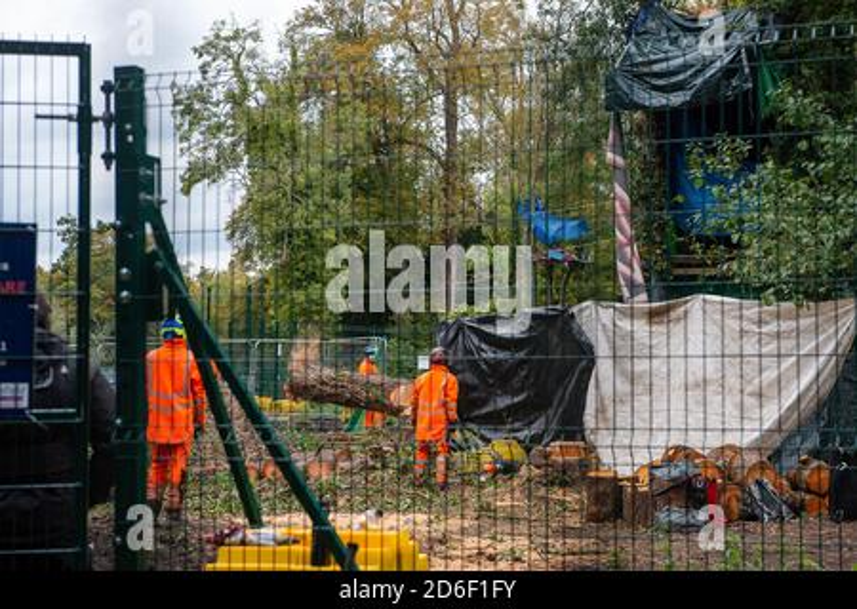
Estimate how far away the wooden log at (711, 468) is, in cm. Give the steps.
Edges: (697, 469), (723, 469)
Physical span ≈ 25.1 cm
Span in the image = 723 - 697 = 26 px
Focal length ≈ 1150 px
Distance from the camera = focal length · physical span / span in the image = 1150 · 25.1 / 26 = 1110.2 cm
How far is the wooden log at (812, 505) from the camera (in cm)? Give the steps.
Edges: (798, 505), (829, 505)
Physical span ≈ 29.7 cm
Span in the image = 829 - 798 = 31 px
Distance from the camera = focal length · physical span / span in the image = 1150 · 29.7 / 31 = 1101.8 cm
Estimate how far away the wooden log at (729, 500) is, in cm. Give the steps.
Edges: (730, 483), (731, 522)
Physical span ≈ 36.4 cm
Span in the image = √((731 - 730)² + (522 - 483)²) = 39 px
Distance from the camera = focal length · physical span / span in the image = 1150 · 36.4 / 39 = 1073.3 cm
